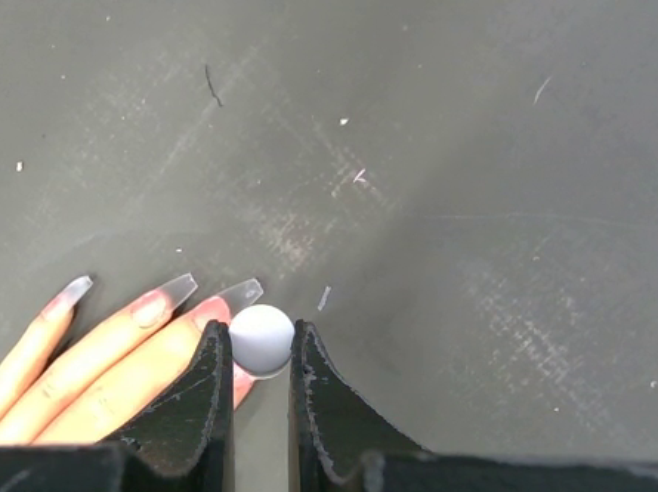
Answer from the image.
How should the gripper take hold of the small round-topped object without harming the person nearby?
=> It should close slowly and gently on the object's opposite sides, only once the person's fingers are clear of the jaws.
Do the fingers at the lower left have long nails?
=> Yes, they do.
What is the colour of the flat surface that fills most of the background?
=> The surface is grey.
Is the distance from the camera to the small round white cap seen at (263, 339) greater than the distance to pixel (626, 210)? Yes or no?
=> no
